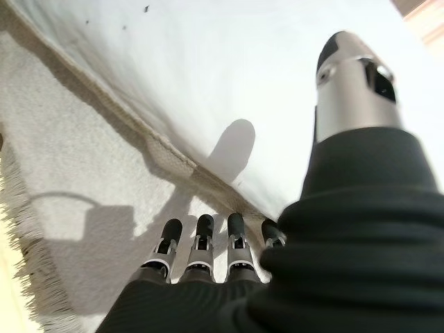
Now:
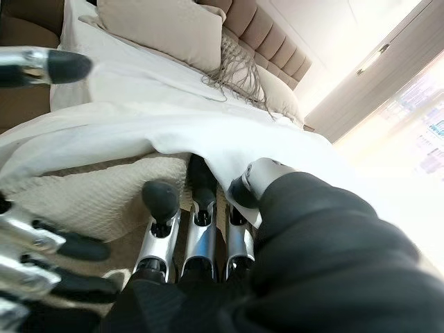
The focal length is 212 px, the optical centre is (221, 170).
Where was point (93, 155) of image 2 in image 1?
out of view
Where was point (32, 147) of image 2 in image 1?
out of view
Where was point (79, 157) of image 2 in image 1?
out of view
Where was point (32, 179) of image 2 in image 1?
out of view
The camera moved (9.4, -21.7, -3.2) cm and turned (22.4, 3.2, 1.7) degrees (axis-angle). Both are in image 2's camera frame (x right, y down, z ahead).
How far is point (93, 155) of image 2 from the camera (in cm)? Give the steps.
Same point in image 1: out of view, so can't triangulate
Depth by eye ≈ 12.8 cm
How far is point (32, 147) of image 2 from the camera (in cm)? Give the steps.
Same point in image 1: out of view, so can't triangulate
Depth by eye ≈ 13.1 cm
